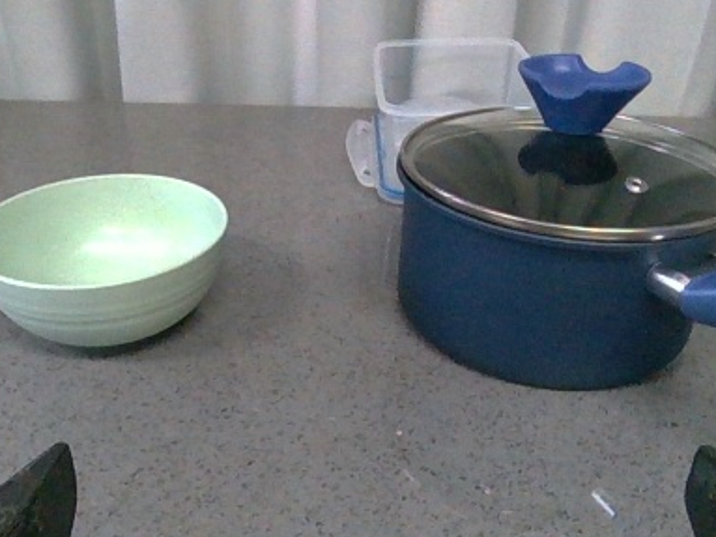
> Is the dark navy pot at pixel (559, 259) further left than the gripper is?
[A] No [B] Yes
A
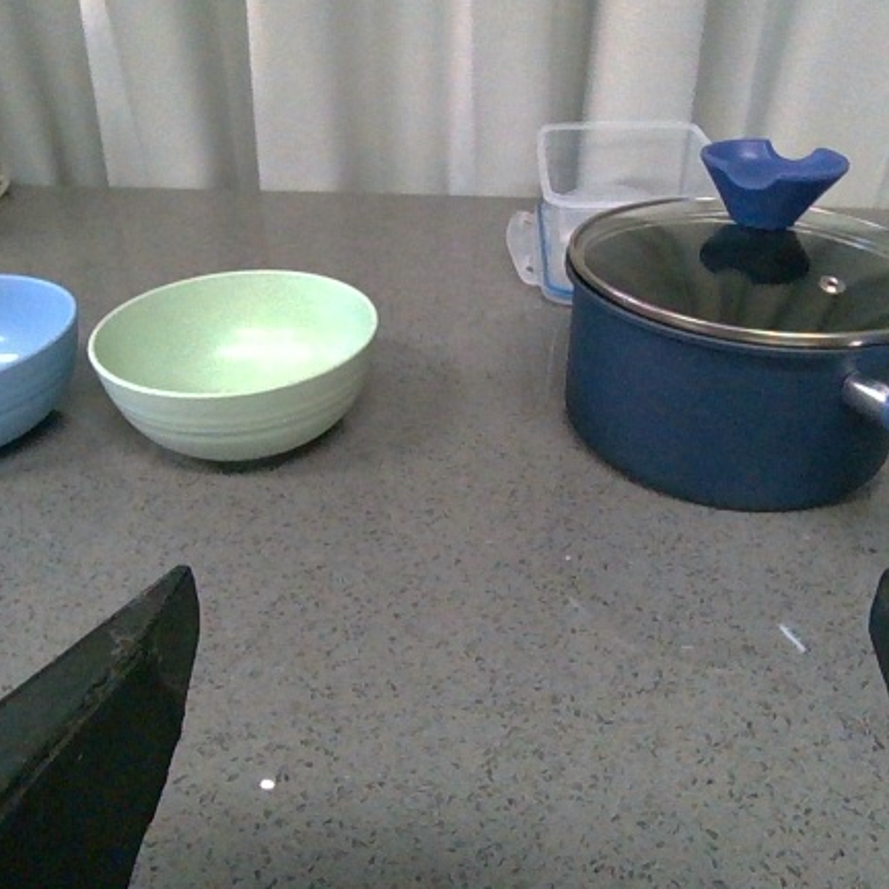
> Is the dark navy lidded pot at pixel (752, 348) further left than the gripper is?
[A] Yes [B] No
B
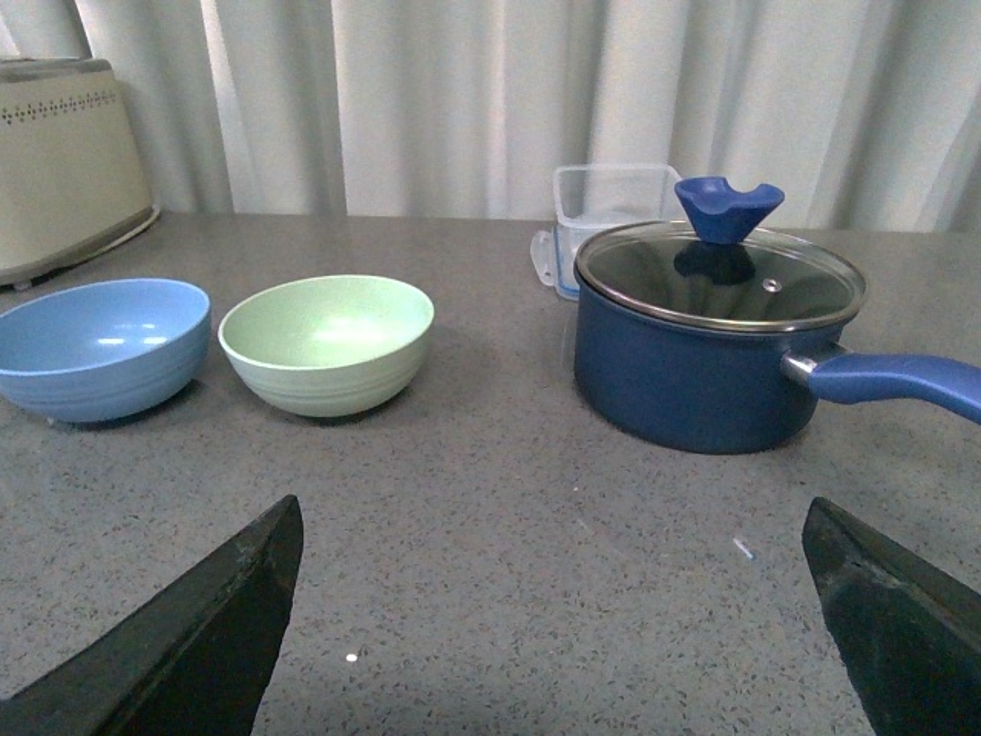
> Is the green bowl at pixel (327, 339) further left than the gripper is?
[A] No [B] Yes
B
